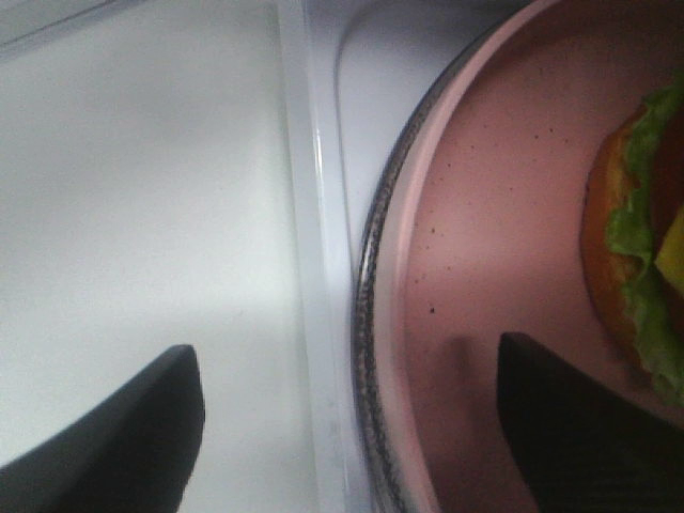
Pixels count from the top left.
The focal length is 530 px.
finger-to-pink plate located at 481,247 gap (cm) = 6.8
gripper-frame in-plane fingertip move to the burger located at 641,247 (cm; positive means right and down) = (+8.1, -1.8)
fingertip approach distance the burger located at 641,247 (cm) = 3.2
